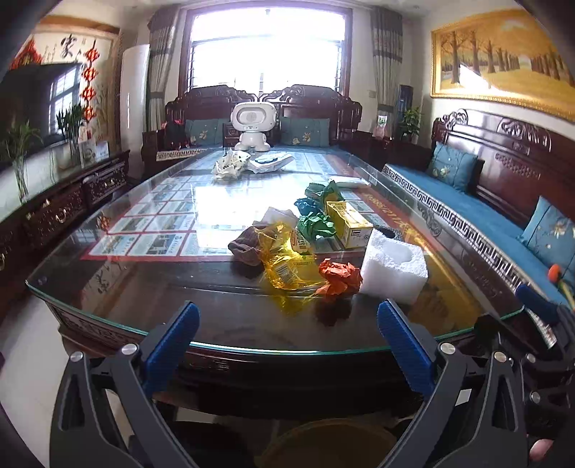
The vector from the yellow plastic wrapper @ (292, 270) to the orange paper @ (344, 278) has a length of 6.2 cm.
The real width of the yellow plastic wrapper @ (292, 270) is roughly 6.4 cm.
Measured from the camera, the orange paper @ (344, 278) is 24.4 cm away.
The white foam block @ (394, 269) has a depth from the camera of 24.2 cm.
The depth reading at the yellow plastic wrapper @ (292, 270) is 26.2 cm.
